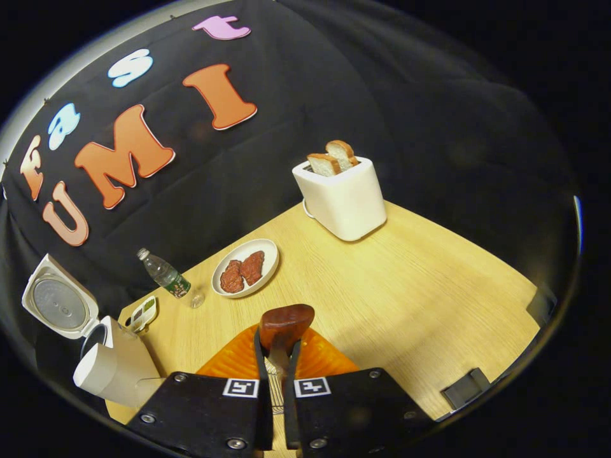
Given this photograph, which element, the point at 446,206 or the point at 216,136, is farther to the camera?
the point at 446,206

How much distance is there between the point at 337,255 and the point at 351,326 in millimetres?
177

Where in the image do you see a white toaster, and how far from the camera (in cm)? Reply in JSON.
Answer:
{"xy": [339, 200], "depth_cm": 35.0}

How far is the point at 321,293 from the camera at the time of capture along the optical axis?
1.137ft

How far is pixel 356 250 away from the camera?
1.306 ft

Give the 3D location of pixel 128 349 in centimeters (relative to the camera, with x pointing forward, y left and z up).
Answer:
(25.1, 40.2, -33.2)

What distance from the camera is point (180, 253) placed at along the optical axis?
682 millimetres

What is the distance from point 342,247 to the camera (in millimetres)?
424

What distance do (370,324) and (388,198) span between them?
755 mm

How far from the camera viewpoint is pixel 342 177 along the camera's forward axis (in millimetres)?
328

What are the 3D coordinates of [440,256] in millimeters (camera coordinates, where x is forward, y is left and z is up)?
(286, -233, -49)

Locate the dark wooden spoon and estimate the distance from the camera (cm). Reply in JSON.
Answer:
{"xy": [285, 320], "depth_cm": 9.6}

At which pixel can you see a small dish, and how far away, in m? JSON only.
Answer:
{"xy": [143, 313], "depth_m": 0.499}

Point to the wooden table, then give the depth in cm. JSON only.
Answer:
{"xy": [412, 299], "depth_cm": 25.6}

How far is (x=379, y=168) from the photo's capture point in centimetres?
80.1

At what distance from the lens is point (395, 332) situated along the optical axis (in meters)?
0.226

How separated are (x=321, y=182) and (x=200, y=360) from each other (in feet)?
1.541

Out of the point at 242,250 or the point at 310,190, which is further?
the point at 242,250

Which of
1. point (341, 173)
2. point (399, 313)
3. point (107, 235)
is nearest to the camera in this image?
point (399, 313)

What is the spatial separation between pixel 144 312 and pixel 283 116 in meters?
0.955

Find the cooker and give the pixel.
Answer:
(110,372)

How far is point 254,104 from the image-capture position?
546 millimetres

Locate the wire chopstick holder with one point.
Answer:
(276, 389)
